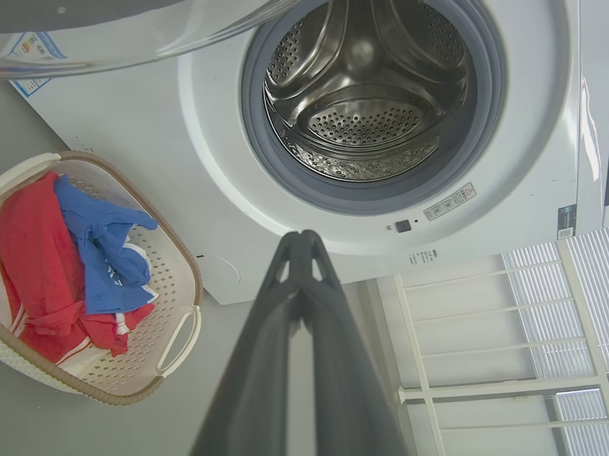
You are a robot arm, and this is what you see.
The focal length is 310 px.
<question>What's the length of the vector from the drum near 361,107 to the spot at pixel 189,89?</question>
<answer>0.479 m</answer>
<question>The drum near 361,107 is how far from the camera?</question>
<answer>0.780 m</answer>
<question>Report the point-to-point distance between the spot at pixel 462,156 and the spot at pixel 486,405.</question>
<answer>1.802 m</answer>
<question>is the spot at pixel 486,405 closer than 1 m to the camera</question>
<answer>No</answer>
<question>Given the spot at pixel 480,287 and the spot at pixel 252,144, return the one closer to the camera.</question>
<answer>The spot at pixel 252,144</answer>
